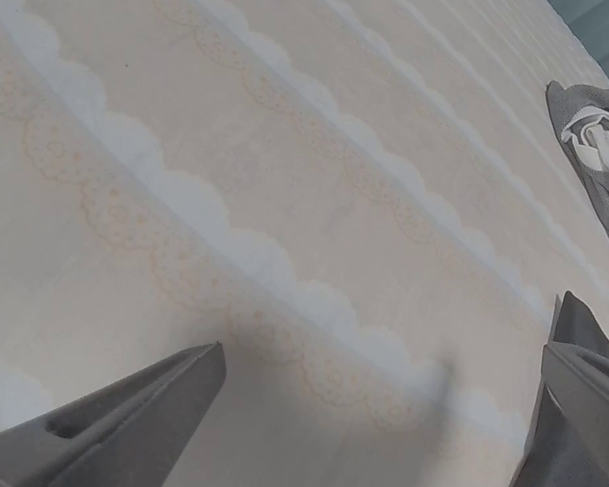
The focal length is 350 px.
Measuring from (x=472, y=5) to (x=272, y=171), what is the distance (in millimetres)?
348

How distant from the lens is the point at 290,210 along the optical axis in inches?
4.96

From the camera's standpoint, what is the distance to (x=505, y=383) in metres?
0.148

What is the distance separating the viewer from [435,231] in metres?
0.156

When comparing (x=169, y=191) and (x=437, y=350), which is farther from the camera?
(x=437, y=350)

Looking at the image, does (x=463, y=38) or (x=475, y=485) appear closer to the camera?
(x=475, y=485)

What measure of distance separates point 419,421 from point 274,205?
9.7 cm

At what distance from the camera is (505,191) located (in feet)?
0.644

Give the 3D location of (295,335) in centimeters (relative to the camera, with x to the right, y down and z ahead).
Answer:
(-0.3, 3.0, 11.4)

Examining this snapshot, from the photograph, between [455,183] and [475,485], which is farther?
[455,183]

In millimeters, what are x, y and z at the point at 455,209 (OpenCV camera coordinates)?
(77, -16, 167)

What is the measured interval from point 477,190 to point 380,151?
2.79 inches

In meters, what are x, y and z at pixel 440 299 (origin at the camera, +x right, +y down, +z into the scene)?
(0.058, 0.026, 0.145)

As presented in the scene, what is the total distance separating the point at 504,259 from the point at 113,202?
0.186m

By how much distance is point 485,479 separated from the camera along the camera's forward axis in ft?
0.412

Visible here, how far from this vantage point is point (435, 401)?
128 mm

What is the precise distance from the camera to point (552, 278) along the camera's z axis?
19.5 cm

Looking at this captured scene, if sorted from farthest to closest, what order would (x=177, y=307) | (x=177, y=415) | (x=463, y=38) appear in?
(x=463, y=38) > (x=177, y=307) > (x=177, y=415)

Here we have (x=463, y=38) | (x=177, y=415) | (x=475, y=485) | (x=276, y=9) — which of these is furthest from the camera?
(x=463, y=38)

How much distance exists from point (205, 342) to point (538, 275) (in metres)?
0.194

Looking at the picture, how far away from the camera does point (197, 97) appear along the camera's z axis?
4.78 inches

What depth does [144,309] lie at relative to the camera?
97mm

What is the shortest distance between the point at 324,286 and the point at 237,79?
0.088 metres
